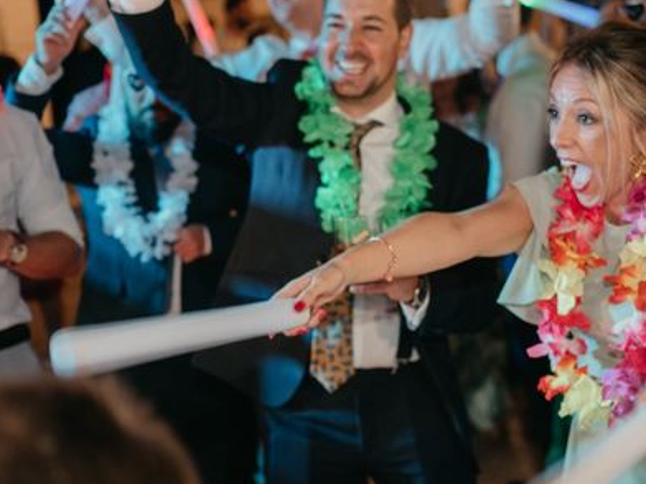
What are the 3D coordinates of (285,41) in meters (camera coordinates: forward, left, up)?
(4.53, 0.14, 0.77)

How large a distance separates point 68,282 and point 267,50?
1799 mm

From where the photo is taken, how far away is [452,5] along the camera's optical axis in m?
9.22

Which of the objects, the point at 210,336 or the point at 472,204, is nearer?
the point at 210,336

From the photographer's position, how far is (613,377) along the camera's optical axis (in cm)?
217

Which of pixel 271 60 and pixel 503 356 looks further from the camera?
pixel 503 356

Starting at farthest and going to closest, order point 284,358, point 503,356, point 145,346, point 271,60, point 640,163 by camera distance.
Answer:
point 503,356 > point 271,60 > point 284,358 > point 640,163 > point 145,346

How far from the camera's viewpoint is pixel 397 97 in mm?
2967

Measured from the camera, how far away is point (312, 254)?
273 cm

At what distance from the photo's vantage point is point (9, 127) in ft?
9.77

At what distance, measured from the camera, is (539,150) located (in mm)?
4298

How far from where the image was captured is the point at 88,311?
3.66 m

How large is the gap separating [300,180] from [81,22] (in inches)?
66.4

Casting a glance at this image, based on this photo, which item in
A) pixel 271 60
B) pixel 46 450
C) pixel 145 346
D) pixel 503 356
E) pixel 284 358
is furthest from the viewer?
pixel 503 356

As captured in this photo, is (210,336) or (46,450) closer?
(46,450)

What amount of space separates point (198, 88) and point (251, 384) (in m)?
0.71

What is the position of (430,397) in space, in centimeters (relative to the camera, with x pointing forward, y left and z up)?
(278, -26, -37)

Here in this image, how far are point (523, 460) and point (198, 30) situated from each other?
2.17 metres

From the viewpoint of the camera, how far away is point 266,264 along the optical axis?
2.76 metres

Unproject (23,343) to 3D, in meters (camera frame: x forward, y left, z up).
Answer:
(2.94, 0.74, -0.25)

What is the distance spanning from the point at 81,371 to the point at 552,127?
3.35ft

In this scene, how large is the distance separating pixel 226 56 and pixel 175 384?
4.62 ft

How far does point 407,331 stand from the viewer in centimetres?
276
